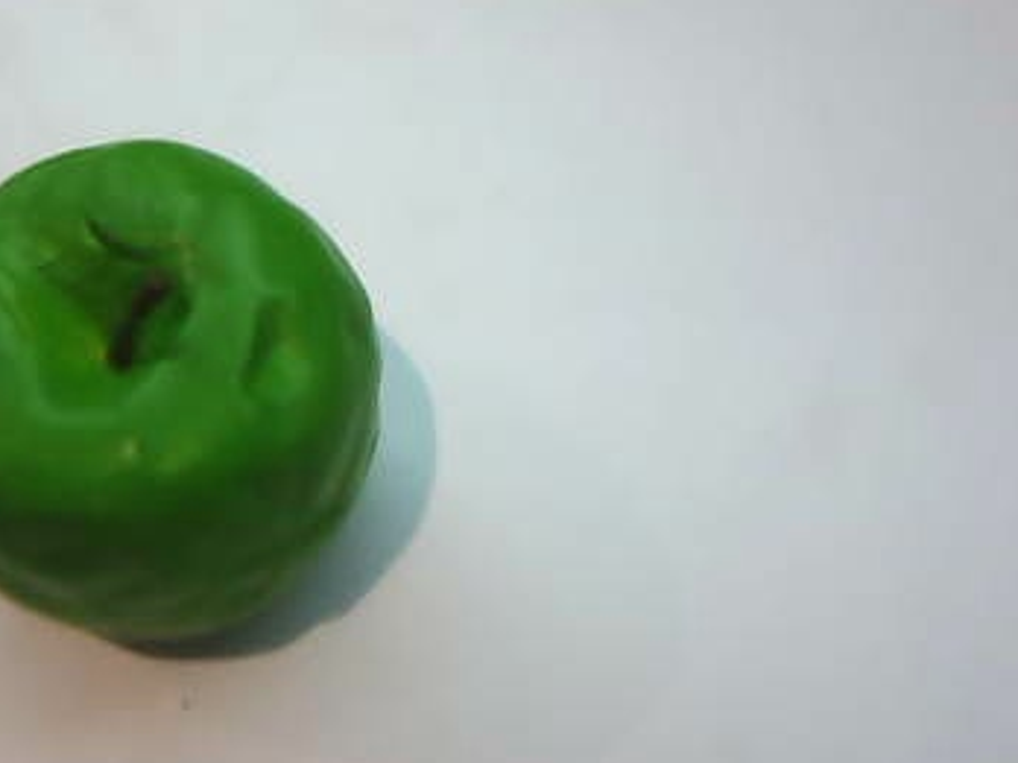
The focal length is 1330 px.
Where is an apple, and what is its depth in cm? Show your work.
Position in the image: (130, 393)
Endpoints: (11, 594), (257, 176)
Span in the image = sqrt((257 - 11)^2 + (594 - 176)^2) = 485 px
Physical span: about 7.6 cm
Distance = focal length * physical span / span in the image = 1330 * 7.6 / 485 = 20.8 cm
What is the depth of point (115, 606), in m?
0.206
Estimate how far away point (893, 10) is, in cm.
29.8
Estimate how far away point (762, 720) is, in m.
0.238
